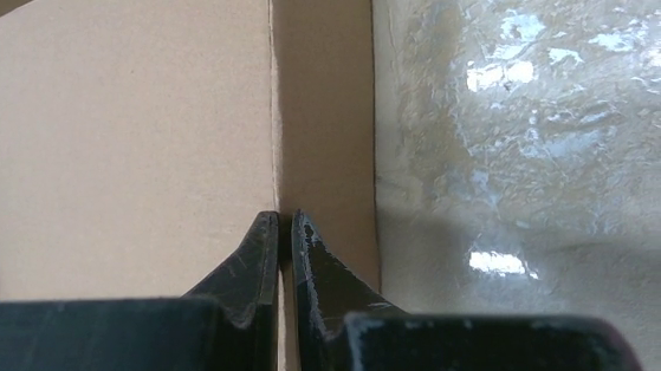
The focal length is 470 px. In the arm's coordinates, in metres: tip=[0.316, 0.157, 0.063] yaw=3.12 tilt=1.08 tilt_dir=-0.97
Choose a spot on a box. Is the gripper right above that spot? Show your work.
Box: at (181, 93)
Spot straight below the gripper: (347, 210)
Error right in the image ≈ -0.041 m
Error up in the image ≈ 0.042 m
Image right, in the arm's axes = (cos(yaw), sin(yaw)) = (cos(3.12), sin(3.12)) = (-1.000, 0.022)
Image up, in the arm's axes = (-sin(yaw), cos(yaw)) = (-0.022, -1.000)
Move = error right × image right + error up × image up = -0.041 × (-1.000, 0.022) + 0.042 × (-0.022, -1.000) = (0.040, -0.043) m
Target = tip + move = (0.316, 0.157) + (0.040, -0.043) = (0.356, 0.114) m
Distance to move = √(0.040² + (-0.043)²) = 0.059 m
Lined up (within 0.02 m)? 0.059 ≥ 0.02, so no
